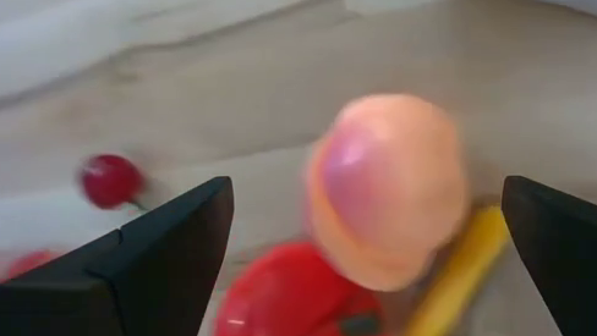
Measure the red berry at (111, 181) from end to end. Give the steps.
Real size ≈ 2.2 cm
Endpoints: (103, 156), (119, 204)
Size in the image = sqrt((119 - 103)^2 + (204 - 156)^2) = 51 px
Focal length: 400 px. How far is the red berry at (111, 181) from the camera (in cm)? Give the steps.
Distance from the camera = focal length * real size / size in the image = 400 * 2.2 / 51 = 17.3 cm
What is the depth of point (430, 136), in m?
0.121
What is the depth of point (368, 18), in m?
0.154
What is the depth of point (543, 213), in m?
0.090
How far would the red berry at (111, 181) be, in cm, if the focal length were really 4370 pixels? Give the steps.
Distance from the camera = focal length * real size / size in the image = 4370 * 2.2 / 51 = 188.5 cm
